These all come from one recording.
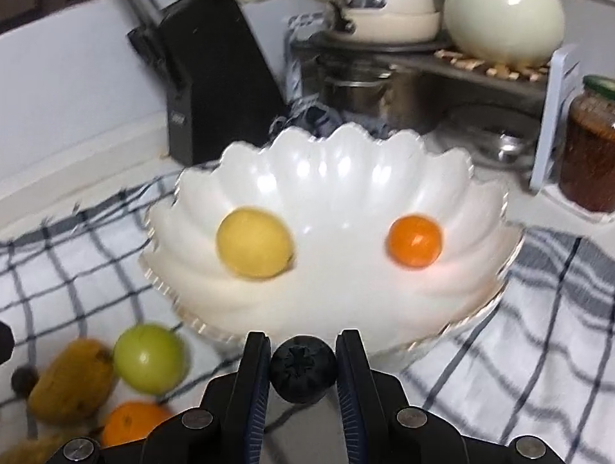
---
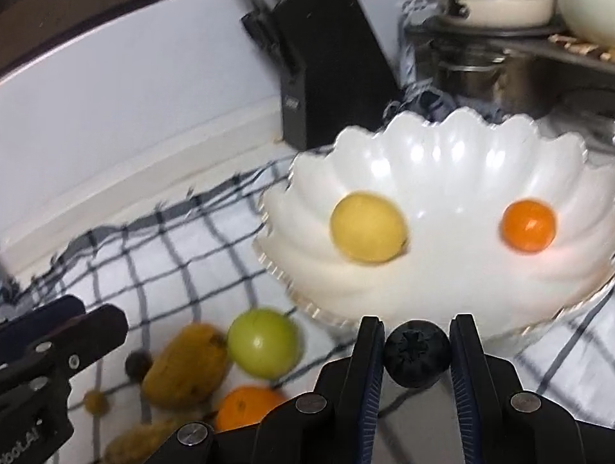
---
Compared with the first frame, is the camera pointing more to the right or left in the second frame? left
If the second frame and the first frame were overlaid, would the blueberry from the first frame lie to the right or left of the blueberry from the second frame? left
